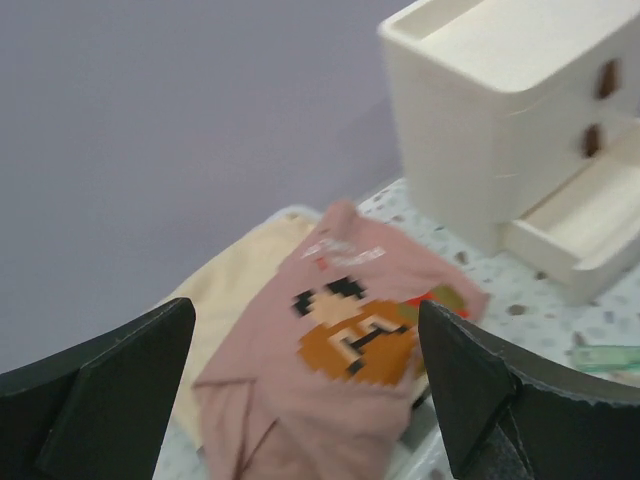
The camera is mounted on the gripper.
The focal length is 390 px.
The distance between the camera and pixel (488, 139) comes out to 39.4cm.
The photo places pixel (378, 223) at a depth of 45.5cm.
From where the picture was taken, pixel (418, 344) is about 31.5cm away.
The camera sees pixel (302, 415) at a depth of 28.3cm.
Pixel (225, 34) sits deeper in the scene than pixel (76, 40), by 6.4cm.
